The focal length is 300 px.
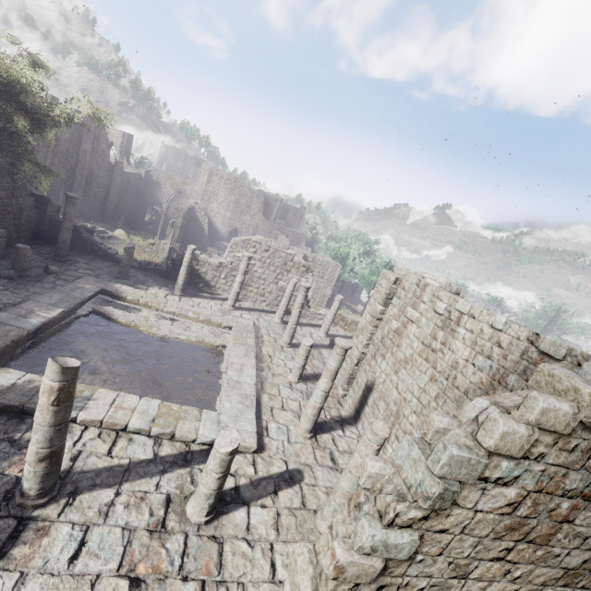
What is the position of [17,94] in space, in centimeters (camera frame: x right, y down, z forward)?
(-1293, -933, 1373)

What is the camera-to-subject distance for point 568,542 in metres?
4.00

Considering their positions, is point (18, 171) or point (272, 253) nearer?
point (18, 171)

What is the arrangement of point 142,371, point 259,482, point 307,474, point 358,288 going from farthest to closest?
point 358,288 → point 142,371 → point 307,474 → point 259,482

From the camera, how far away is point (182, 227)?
3584cm

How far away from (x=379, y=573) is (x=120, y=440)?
7321mm

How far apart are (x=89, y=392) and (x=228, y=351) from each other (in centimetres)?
680

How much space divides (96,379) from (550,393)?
1206cm

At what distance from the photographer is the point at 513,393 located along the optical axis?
12.5 feet

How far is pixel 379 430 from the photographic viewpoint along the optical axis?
23.7 ft

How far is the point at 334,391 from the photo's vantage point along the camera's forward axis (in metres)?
15.0

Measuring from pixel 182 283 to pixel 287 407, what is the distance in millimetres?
10942

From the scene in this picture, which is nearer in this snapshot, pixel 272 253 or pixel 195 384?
pixel 195 384

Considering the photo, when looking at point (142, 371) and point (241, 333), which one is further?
point (241, 333)

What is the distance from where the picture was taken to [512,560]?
3988mm

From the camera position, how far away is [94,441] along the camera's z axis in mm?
7777

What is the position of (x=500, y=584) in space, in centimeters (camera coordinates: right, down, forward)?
(289, 409, 417)

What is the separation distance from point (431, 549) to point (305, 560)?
1649 millimetres

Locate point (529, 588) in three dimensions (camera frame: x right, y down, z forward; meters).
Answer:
(3.41, 4.27, 4.30)

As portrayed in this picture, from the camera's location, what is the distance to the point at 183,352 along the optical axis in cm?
1372

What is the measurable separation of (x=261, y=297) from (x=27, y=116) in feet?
52.5

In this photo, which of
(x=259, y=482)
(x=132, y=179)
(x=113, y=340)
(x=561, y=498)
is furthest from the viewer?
(x=132, y=179)

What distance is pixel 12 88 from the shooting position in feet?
43.8
